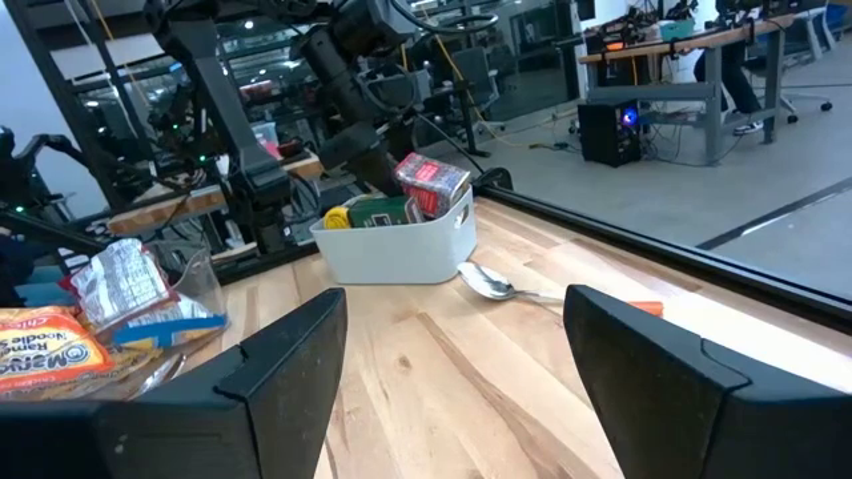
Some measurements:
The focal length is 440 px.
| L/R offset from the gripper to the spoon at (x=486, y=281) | right: 2 in |
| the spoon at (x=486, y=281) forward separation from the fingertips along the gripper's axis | 13 in |
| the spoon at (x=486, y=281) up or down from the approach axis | down |
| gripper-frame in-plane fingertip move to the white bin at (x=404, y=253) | left: 1 in / down: 6 in |
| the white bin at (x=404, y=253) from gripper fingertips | 16 in |
